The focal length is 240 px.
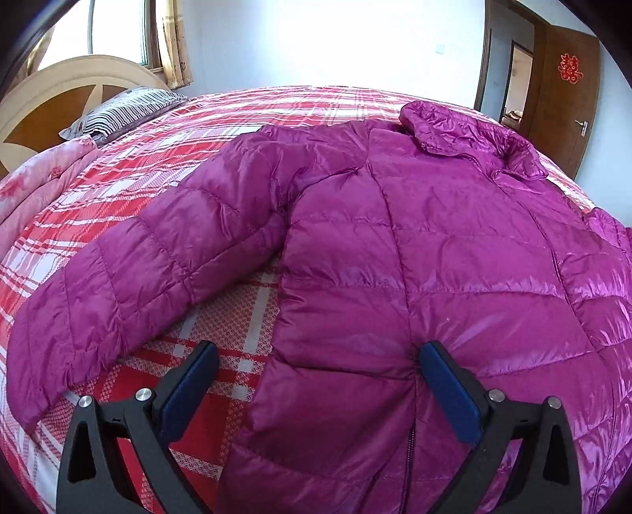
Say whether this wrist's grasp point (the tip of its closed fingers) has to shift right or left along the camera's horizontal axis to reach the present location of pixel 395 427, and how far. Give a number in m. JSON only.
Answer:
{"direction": "right", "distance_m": 0.032}

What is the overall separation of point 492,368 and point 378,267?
0.085 metres

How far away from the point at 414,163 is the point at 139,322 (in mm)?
257

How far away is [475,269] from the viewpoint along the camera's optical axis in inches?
5.09

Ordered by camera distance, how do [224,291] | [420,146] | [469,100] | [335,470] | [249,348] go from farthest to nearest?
[469,100]
[420,146]
[224,291]
[249,348]
[335,470]

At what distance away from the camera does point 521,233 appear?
0.150 meters

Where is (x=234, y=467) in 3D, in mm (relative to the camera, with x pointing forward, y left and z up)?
(72, 35, -80)

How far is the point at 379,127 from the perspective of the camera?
277 mm

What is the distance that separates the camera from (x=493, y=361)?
0.094m

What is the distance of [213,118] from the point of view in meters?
0.474

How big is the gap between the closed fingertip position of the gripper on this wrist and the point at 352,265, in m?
0.043

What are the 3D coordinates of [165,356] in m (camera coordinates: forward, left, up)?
(0.111, 0.086, -0.047)

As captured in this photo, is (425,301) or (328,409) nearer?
(328,409)

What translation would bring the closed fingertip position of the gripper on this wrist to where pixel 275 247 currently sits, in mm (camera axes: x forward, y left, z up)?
(27, 28, 50)

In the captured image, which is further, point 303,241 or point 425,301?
point 303,241

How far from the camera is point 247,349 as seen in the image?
0.118 m

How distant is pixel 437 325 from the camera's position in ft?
0.364

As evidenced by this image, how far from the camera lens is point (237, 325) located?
0.127m

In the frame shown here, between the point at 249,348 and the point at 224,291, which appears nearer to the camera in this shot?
the point at 249,348

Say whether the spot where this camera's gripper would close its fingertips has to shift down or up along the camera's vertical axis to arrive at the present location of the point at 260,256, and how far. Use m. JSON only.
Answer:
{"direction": "up", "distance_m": 0.044}

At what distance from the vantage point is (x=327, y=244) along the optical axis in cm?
14.4

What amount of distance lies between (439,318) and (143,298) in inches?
6.38

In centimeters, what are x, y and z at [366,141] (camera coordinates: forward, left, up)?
(25.0, -5.5, 15.0)

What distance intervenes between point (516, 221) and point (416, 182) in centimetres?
10.1

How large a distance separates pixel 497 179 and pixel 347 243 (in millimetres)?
230

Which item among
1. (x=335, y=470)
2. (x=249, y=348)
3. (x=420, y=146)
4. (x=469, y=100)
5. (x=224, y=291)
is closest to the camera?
(x=335, y=470)

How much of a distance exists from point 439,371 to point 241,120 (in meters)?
0.535
